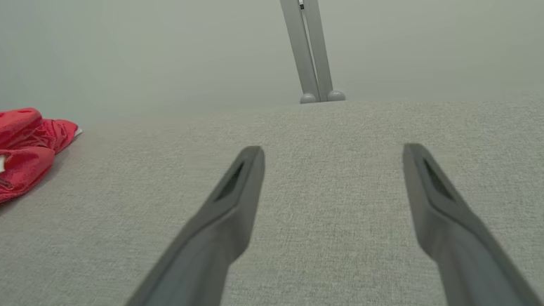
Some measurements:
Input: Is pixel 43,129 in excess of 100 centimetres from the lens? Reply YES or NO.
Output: NO
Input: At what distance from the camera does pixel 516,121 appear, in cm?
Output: Pixel 516,121 sits 31.3 centimetres from the camera.
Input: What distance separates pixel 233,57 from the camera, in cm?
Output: Pixel 233,57 lies at roughly 80.4 centimetres from the camera.
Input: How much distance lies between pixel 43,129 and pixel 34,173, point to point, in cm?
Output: Between pixel 43,129 and pixel 34,173, the distance is 13.7 centimetres.
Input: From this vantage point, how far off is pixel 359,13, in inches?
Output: In this image, the depth of pixel 359,13 is roughly 26.1 inches.
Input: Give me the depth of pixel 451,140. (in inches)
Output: Along the camera's viewing axis, pixel 451,140 is 12.3 inches out.
